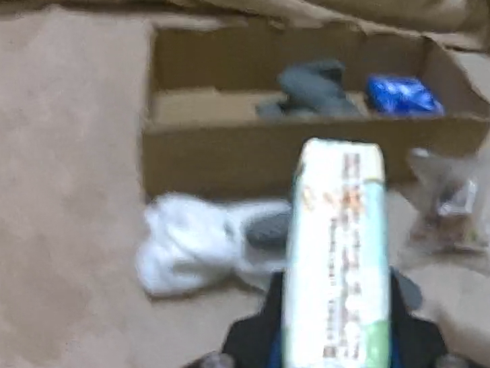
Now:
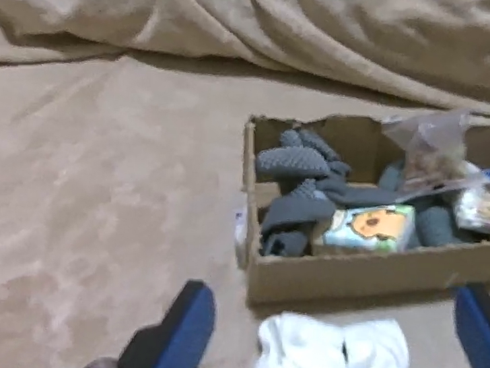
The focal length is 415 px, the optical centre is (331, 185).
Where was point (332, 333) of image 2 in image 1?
[218, 213]
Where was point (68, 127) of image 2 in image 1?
out of view
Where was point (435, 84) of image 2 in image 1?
[348, 12]
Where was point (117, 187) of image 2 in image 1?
[34, 110]
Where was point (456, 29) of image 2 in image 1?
out of view
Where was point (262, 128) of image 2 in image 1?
[165, 36]
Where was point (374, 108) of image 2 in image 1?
hidden
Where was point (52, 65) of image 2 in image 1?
out of view
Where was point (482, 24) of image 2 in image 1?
out of view
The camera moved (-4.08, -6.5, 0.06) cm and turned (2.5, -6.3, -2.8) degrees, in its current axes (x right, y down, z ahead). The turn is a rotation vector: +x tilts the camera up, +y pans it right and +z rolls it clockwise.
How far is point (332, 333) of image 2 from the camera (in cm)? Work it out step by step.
Same point in image 1: (218, 213)
Lens distortion: too large to triangulate
Estimated depth ≈ 23.3 cm
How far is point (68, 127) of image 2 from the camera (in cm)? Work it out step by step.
Same point in image 1: out of view, so can't triangulate
Estimated depth ≈ 35.5 cm
